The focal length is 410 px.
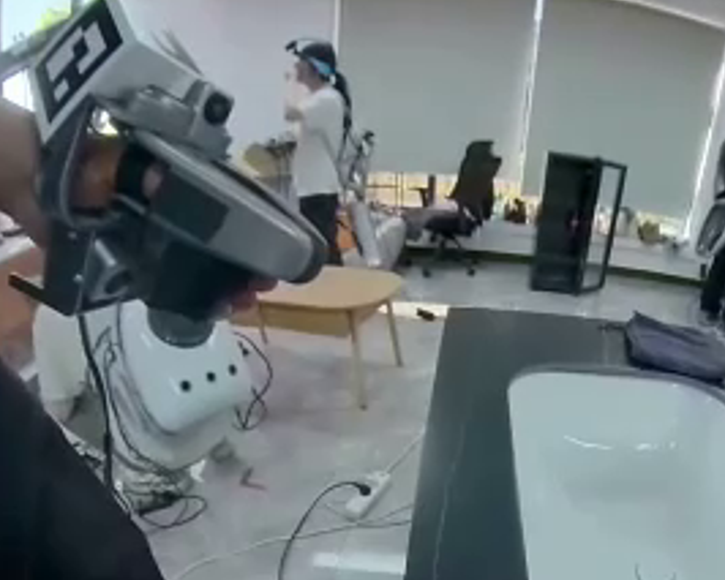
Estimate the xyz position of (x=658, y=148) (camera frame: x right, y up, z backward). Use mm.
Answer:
(2448, 1446, -3122)

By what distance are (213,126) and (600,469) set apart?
1.674 feet

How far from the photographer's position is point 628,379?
1.457 feet

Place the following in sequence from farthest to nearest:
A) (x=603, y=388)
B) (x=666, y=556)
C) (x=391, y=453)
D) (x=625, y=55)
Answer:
(x=625, y=55) → (x=391, y=453) → (x=603, y=388) → (x=666, y=556)

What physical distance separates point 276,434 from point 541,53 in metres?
3.593

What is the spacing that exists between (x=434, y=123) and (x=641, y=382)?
11.858 ft

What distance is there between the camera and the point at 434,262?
143.06 inches

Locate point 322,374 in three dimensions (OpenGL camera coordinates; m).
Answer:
(-0.188, -0.375, -1.922)

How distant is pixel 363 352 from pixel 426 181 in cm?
221.0

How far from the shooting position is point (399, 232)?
133.47 inches

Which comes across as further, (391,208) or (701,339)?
(391,208)

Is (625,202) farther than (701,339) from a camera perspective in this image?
Yes

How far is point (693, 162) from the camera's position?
3.030 metres

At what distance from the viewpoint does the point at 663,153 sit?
3113 mm

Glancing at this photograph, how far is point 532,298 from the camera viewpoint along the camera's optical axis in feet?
9.533

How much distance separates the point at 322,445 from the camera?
1.458m

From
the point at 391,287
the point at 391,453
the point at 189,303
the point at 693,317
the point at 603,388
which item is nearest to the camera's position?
the point at 189,303

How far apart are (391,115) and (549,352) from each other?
365.6 cm

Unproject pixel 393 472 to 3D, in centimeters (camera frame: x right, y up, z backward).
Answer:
(8.0, -59.1, -128.0)

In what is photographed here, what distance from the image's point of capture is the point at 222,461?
1.428 metres

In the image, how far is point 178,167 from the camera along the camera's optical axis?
0.192m

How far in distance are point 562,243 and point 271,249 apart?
3316 mm

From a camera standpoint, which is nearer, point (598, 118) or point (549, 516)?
point (549, 516)
